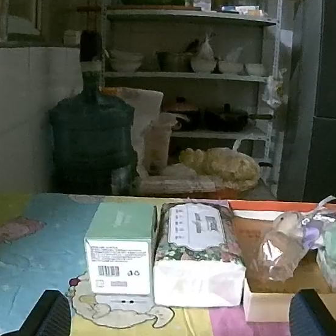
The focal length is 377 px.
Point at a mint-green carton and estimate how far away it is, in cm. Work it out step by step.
Location: (120, 251)
Endpoints: (85, 246), (153, 249)
Size in pixels = sqrt((153 - 85)^2 + (249 - 246)^2) = 68 px
Real size ≈ 6.6 cm
Depth = focal length * real size / size in pixels = 377 * 6.6 / 68 = 36.6 cm
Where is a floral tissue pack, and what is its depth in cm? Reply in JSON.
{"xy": [198, 257], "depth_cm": 34.3}
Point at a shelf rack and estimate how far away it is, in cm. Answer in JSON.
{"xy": [191, 12], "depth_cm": 192.8}
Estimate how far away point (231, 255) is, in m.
0.351
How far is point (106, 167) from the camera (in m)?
1.162
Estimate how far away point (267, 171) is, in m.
2.507
